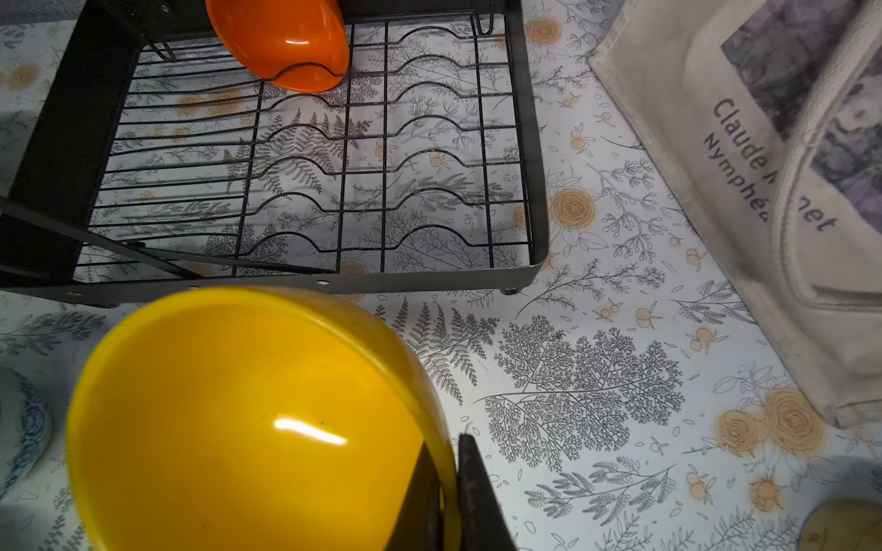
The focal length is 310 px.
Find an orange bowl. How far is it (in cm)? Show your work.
Position in the image: (277, 35)
Endpoints: (226, 46), (348, 46)
Size in pixels = 348 - 226 = 122 px
True size ≈ 10.7 cm
Depth = focal length × true size / size in pixels = 310 × 10.7 / 122 = 27.2 cm
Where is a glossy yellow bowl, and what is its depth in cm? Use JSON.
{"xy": [255, 414], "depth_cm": 11.9}
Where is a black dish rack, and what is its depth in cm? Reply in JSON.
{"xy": [194, 177], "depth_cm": 31.7}
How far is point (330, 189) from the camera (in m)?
0.302
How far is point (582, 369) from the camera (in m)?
0.249
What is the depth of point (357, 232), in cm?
28.8
